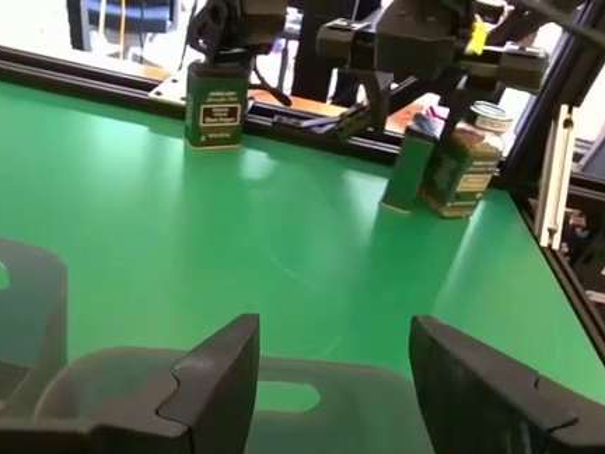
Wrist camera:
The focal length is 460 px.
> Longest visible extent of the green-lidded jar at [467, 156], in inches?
It's about 4.3 inches long.
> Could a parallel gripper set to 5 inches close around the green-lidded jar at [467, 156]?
Yes
